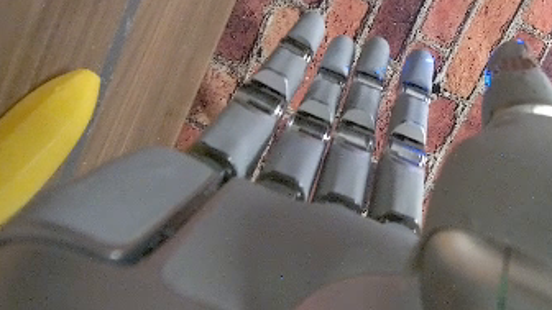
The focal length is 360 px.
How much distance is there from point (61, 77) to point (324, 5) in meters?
0.38

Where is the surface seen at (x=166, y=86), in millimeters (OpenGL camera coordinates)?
(-116, 74, -451)

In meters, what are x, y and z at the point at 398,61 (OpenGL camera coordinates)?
(0.191, 0.136, -0.538)

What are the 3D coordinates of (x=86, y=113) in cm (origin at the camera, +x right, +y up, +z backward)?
(-11.1, 2.5, -26.0)

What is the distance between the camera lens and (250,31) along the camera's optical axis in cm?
55.8

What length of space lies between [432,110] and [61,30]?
486 millimetres

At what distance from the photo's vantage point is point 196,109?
597mm

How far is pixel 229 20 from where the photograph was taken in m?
0.56

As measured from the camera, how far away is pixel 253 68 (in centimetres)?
57.2

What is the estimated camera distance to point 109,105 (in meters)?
0.35

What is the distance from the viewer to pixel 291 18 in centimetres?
54.6

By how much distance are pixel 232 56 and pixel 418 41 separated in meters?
0.28

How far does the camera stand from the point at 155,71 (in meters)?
0.40

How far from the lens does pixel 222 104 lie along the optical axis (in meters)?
0.59

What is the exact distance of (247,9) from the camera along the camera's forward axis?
1.800 feet
